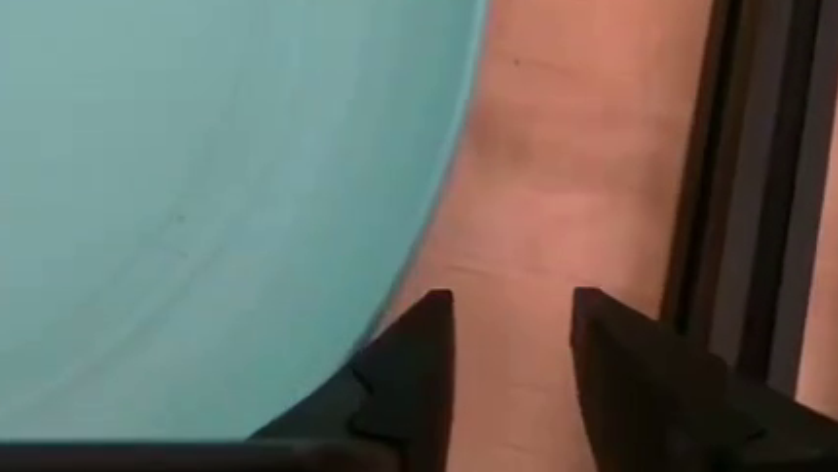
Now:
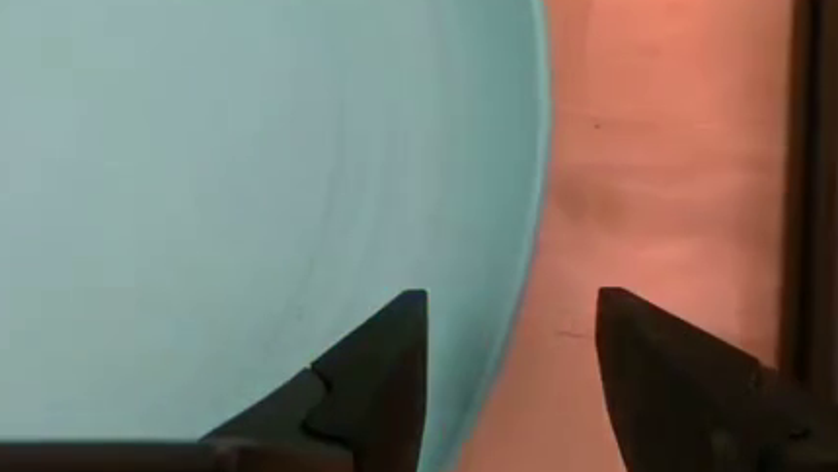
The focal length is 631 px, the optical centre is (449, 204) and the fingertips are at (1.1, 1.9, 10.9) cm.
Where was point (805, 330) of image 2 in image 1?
[687, 295]
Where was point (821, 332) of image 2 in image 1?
[705, 293]
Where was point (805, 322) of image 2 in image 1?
[691, 283]
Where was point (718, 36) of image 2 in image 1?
out of view
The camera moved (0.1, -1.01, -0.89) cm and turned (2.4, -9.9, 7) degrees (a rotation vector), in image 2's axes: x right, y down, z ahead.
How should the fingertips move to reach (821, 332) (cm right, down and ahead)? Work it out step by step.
Same point in image 1: (705, 293)
Lens distortion: small
Corrected for the turn = (705, 293) rotated by (-2.4, 9.9, -7) degrees = (857, 288)
Parallax in y = 288 - 332 = -44 px
Pixels from centre = 288 - 204 = 84 px
Depth = (focal length · move down - pixels from centre · move ahead) / parallax = (631 · (-1.01) - 84 · (-0.89)) / (-44) = (-637.31 - (-74.76)) / (-44) = -562.55 / (-44) = 12.8 cm
Right of the camera = (x - centre x) · depth / focal length = (821 - 449) · 12.8 / 631 = 7.5 cm
Down from the camera = (y - centre y) · depth / focal length = (332 - 204) · 12.8 / 631 = 2.6 cm
Offset = (right, down, depth) - fingertips = (7.5, 2.6, 12.8) - (1.1, 1.9, 10.9) = (6.4, 0.7, 1.9) cm
Would closing now pinch that exact spot? no
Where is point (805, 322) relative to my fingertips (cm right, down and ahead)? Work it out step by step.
Same point in image 1: (691, 283)
Lens distortion: small
Corrected for the turn = (691, 283) rotated by (-2.4, 9.9, -7) degrees = (839, 278)
Parallax in y = 278 - 322 = -44 px
Pixels from centre = 278 - 204 = 74 px
Depth = (focal length · move down - pixels from centre · move ahead) / parallax = (631 · (-1.01) - 74 · (-0.89)) / (-44) = (-637.31 - (-65.86)) / (-44) = -571.45 / (-44) = 13.0 cm
Right of the camera = (x - centre x) · depth / focal length = (805 - 449) · 13.0 / 631 = 7.3 cm
Down from the camera = (y - centre y) · depth / focal length = (322 - 204) · 13.0 / 631 = 2.4 cm
Offset = (right, down, depth) - fingertips = (7.3, 2.4, 13.0) - (1.1, 1.9, 10.9) = (6.2, 0.5, 2.1) cm
Would closing now pinch that exact spot? no
